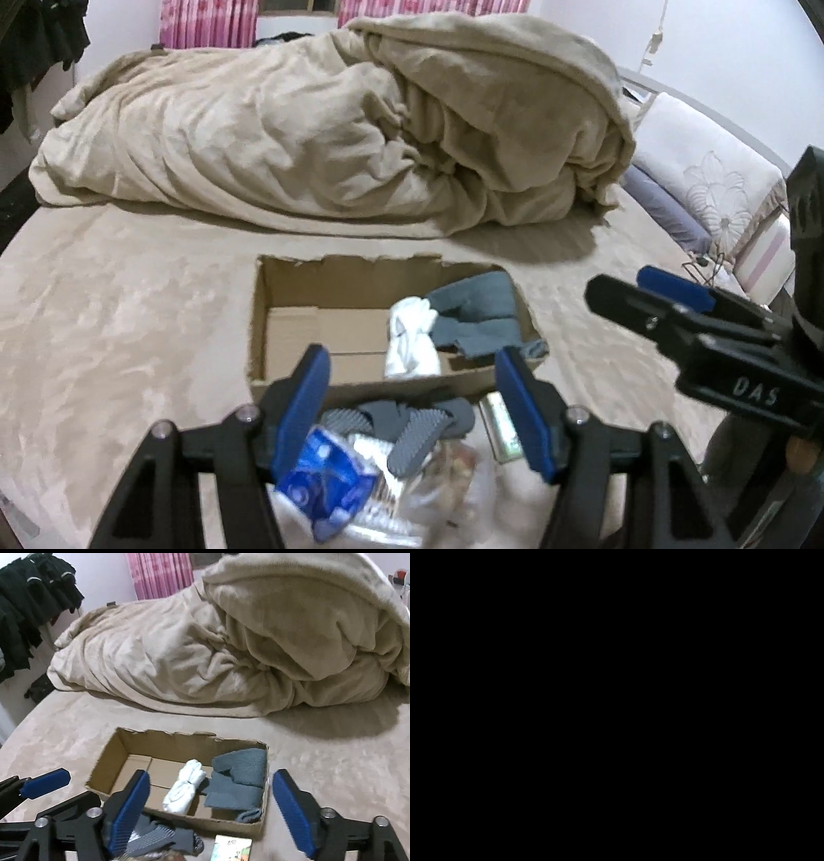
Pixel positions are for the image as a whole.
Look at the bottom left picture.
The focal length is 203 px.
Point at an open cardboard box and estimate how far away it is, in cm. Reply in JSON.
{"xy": [106, 762], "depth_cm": 29.6}
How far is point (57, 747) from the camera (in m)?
0.411
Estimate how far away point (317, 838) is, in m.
0.060
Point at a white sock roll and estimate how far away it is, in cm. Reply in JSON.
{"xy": [186, 790], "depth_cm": 26.7}
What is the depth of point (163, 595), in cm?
241.6
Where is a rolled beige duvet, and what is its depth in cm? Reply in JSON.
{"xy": [247, 633], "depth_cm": 34.0}
